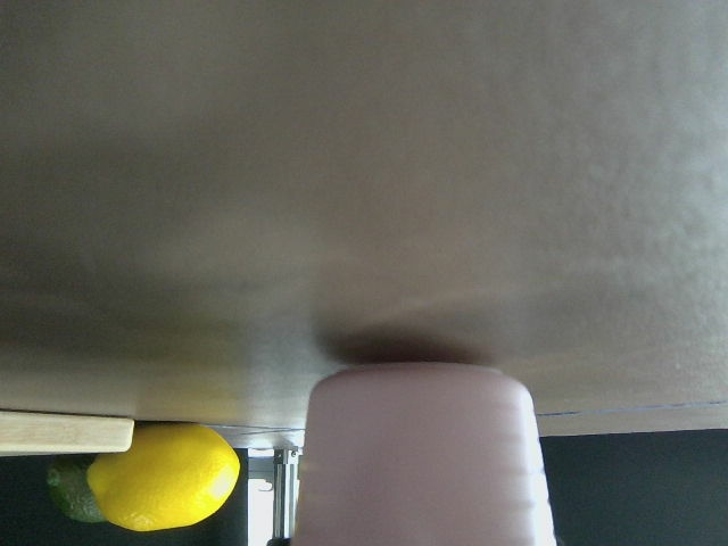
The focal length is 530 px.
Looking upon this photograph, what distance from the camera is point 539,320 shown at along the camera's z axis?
100 millimetres

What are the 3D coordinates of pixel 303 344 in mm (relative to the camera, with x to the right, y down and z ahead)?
(-14, 16, 116)

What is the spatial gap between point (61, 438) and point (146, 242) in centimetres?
23.7

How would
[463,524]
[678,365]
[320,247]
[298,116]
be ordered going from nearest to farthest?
[298,116], [320,247], [463,524], [678,365]

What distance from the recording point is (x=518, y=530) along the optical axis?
11.7cm

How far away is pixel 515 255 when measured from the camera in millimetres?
67

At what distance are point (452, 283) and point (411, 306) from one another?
13 mm

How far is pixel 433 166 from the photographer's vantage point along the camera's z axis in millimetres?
46

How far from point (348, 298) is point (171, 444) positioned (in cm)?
26.6

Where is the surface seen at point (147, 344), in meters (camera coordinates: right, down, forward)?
(-0.047, 0.016, 0.112)

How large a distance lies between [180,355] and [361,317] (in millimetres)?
54

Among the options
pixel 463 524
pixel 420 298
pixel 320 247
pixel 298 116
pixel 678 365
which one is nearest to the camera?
pixel 298 116

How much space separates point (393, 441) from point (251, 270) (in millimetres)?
69

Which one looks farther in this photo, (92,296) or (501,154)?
(92,296)

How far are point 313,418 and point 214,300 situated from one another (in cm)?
6.0

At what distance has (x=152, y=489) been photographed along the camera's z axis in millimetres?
291

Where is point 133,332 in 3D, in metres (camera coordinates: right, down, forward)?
(-0.045, 0.012, 0.103)

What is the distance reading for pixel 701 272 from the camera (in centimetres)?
7.5

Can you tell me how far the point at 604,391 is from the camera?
21.9cm

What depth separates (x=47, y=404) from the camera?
218mm

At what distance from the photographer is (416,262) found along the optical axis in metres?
0.069

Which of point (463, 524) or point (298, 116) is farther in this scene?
point (463, 524)

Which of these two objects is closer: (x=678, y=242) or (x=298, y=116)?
(x=298, y=116)
